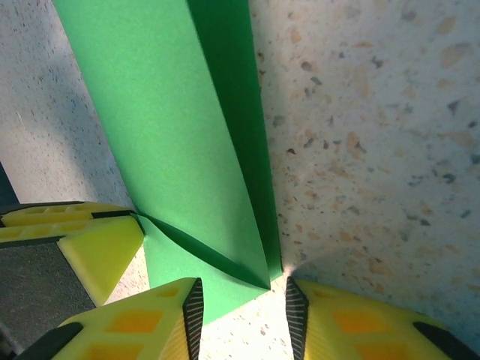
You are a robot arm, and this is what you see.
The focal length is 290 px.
Horizontally, the green sheet near (167, 65) is offset from the gripper to the left.
The axial distance from the jaws to the green sheet near (167, 65) is 22 mm.
